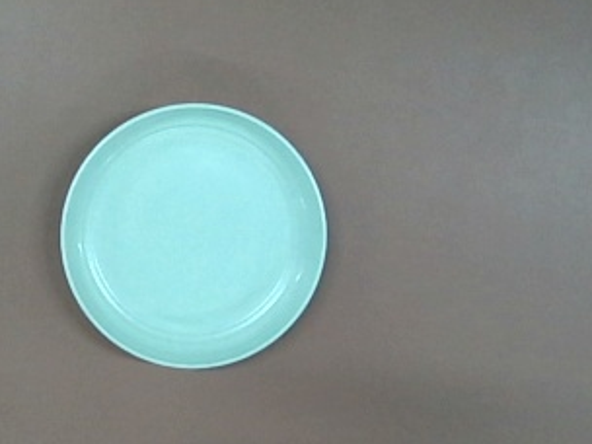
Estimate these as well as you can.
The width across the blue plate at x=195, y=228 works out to 19.8 centimetres.
